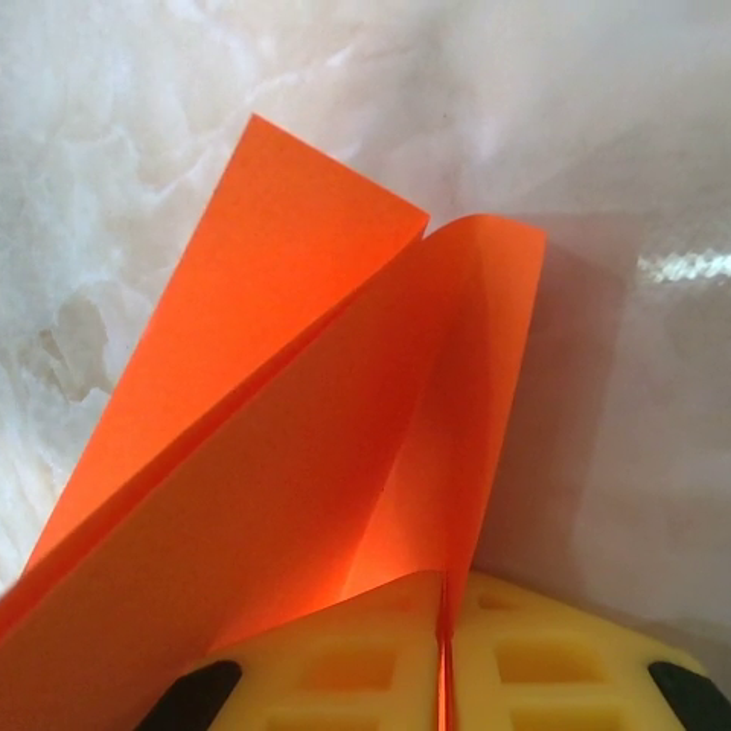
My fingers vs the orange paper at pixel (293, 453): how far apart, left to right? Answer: For the orange paper at pixel (293, 453): 20 mm to the left.
